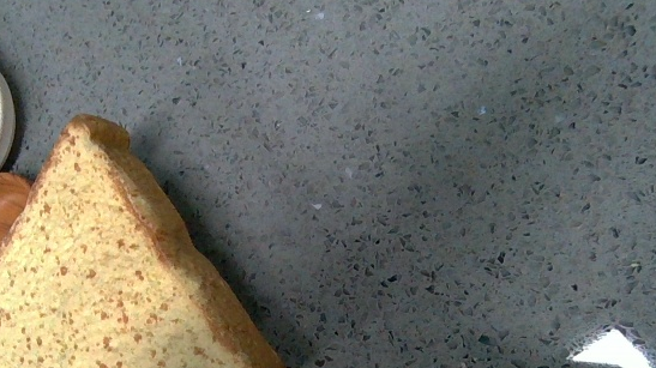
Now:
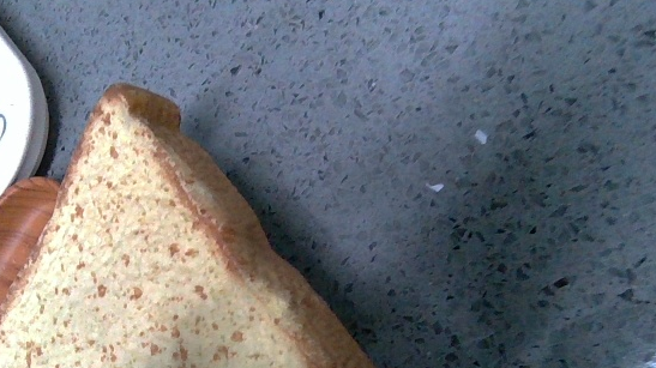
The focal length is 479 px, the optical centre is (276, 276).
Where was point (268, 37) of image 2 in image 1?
[202, 77]
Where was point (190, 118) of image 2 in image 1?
[138, 134]
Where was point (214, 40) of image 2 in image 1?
[160, 73]
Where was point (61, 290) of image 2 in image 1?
[29, 269]
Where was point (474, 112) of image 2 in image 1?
[345, 154]
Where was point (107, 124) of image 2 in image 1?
[72, 144]
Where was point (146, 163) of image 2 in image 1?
[102, 178]
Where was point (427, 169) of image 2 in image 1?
[311, 192]
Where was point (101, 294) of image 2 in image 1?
[63, 273]
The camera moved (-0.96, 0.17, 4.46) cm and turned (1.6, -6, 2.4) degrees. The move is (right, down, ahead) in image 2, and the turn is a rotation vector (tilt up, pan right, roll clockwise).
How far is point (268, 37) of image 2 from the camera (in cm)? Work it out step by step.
Same point in image 1: (202, 77)
Lens distortion: small
Corrected for the turn = (202, 77) rotated by (-1.6, 6, -2.4) degrees = (245, 97)
Parallax in y = 97 - 37 = 60 px
Pixels from centre = 97 - 276 = -179 px
Depth = (focal length × move down - pixels from centre × move ahead) / parallax = (479 × 0.17 - (-179) × 4.46) / 60 = (81.43 - (-798.34)) / 60 = 879.77 / 60 = 14.7 cm
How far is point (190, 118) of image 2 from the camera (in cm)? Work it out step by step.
Same point in image 1: (138, 134)
Lens distortion: small
Corrected for the turn = (138, 134) rotated by (-1.6, 6, -2.4) degrees = (186, 156)
Parallax in y = 156 - 118 = 38 px
Pixels from centre = 156 - 276 = -120 px
Depth = (focal length × move down - pixels from centre × move ahead) / parallax = (479 × 0.17 - (-120) × 4.46) / 38 = (81.43 - (-535.2)) / 38 = 616.63 / 38 = 16.2 cm
